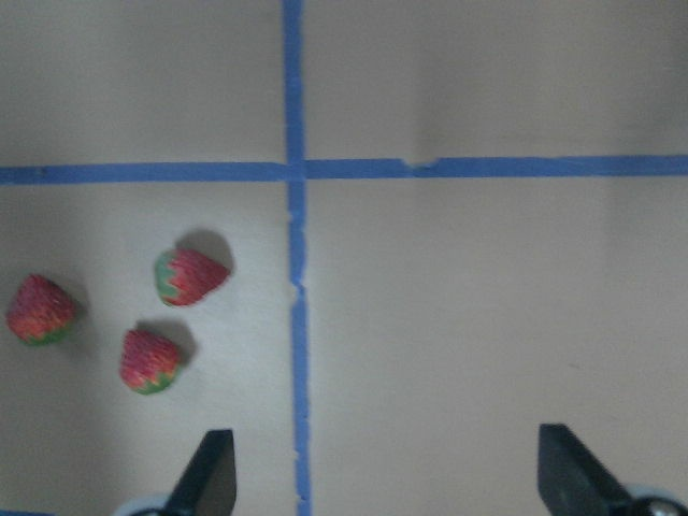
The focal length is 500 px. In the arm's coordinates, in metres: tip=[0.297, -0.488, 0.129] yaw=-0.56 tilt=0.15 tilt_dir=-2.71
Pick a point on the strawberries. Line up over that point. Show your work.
Strawberries: pixel (189, 274)
Spot straight below the gripper: (386, 316)
Gap right in the picture ≈ -0.097 m
Gap up in the picture ≈ 0.031 m
Picture right, in the arm's axes = (cos(yaw), sin(yaw)) = (cos(-0.56), sin(-0.56)) = (0.847, -0.531)
Picture up, in the arm's axes = (-sin(yaw), cos(yaw)) = (0.531, 0.847)
Move = gap right × picture right + gap up × picture up = -0.097 × (0.847, -0.531) + 0.031 × (0.531, 0.847) = (-0.066, 0.078) m
Goal = tip + move = (0.297, -0.488) + (-0.066, 0.078) = (0.231, -0.410) m
Distance to move = √((-0.066)² + 0.078²) = 0.102 m
Lined up before the move (within 0.02 m)? 0.102 ≥ 0.02, so no
